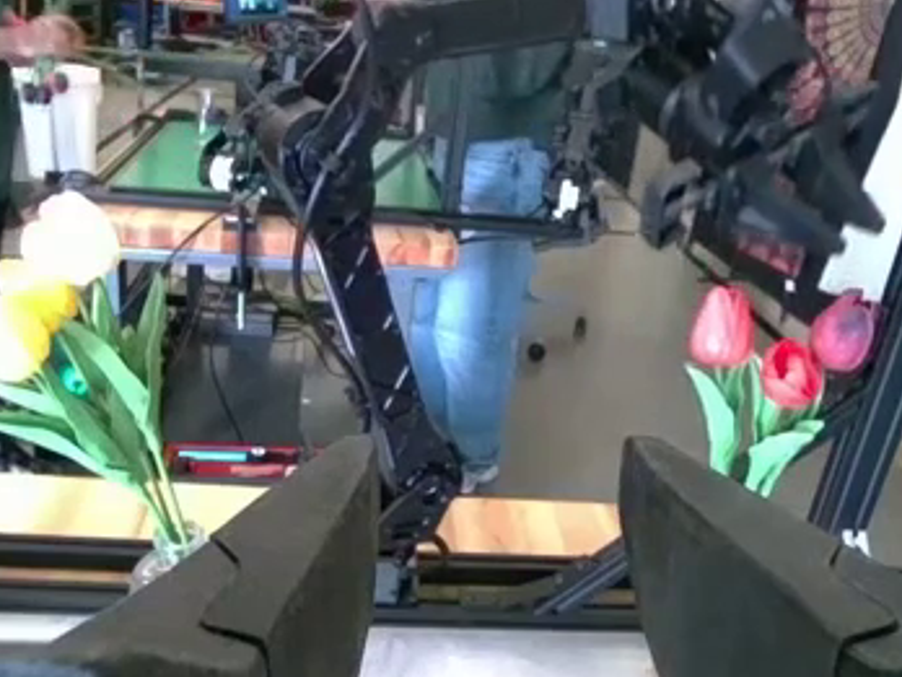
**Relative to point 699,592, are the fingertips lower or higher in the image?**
Higher.

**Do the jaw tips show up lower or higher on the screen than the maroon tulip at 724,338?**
Lower.

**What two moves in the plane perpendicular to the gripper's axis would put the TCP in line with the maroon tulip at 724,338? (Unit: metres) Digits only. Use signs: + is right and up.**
(0.160, -0.116)

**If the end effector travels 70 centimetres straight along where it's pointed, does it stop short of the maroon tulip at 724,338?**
No.

